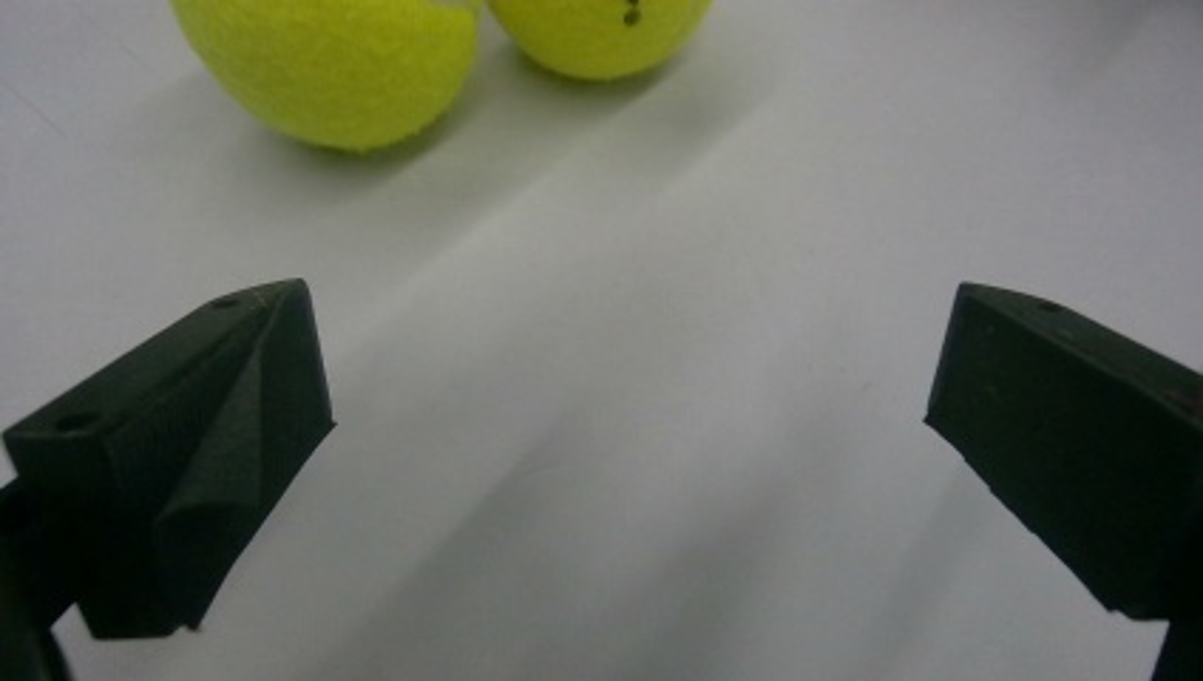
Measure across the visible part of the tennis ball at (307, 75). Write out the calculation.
True span ≈ 5.6 cm
Endpoints: (214, 75), (466, 75)
Apparent span = 466 - 214 = 252 px
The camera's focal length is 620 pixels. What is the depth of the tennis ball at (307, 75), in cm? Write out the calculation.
Depth = focal length · true span / apparent span = 620 · 5.6 / 252 = 13.8 cm
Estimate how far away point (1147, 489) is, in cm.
6.1
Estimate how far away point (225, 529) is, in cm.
6.6
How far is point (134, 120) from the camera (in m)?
0.172
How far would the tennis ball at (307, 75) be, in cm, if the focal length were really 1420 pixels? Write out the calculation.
Depth = focal length · true span / apparent span = 1420 · 5.6 / 252 = 31.6 cm
